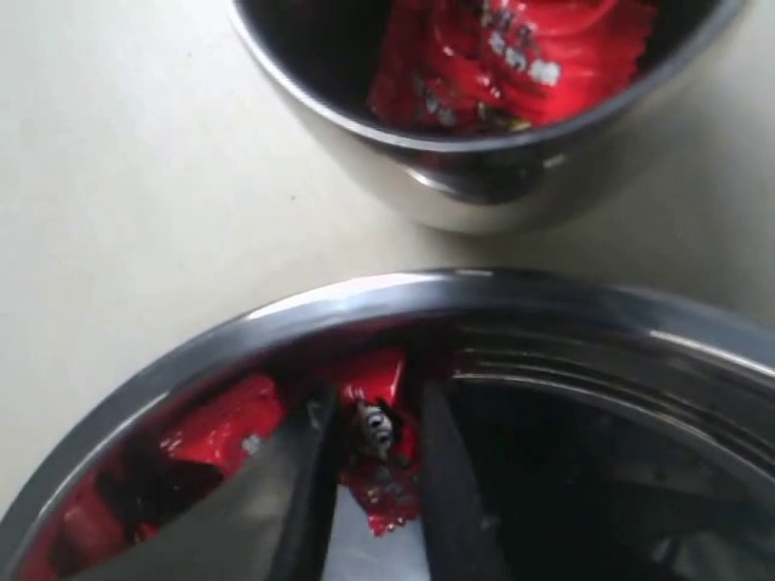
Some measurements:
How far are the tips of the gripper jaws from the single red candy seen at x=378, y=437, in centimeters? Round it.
1
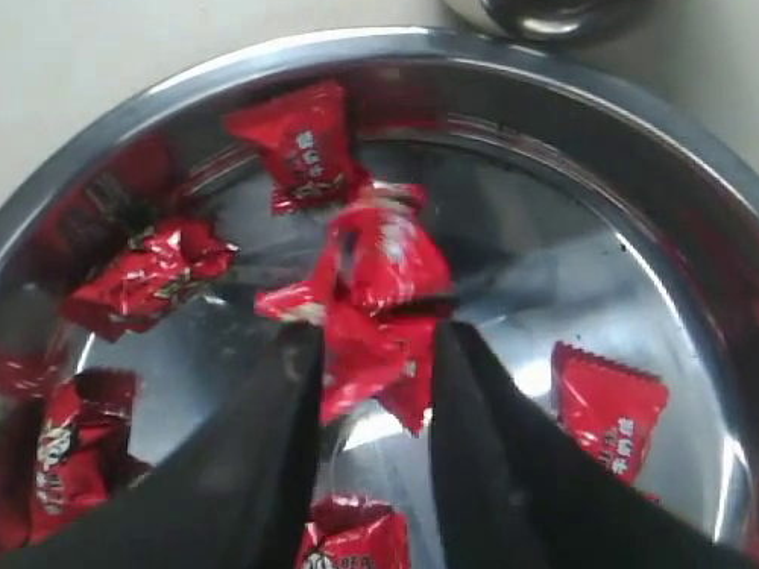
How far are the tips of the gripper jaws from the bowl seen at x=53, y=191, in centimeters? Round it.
9
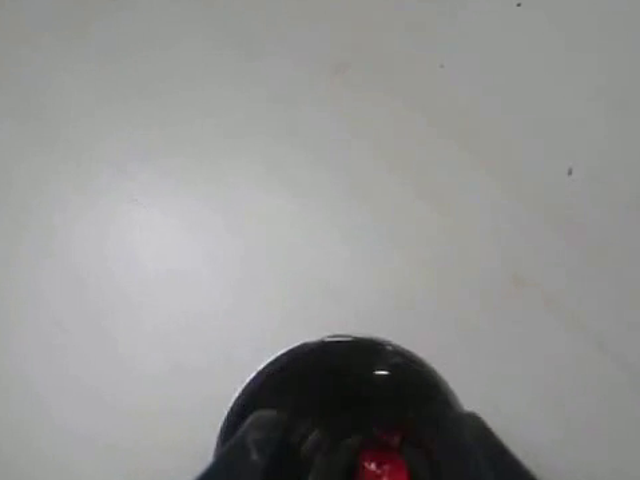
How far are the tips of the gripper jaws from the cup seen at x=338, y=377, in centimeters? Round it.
6
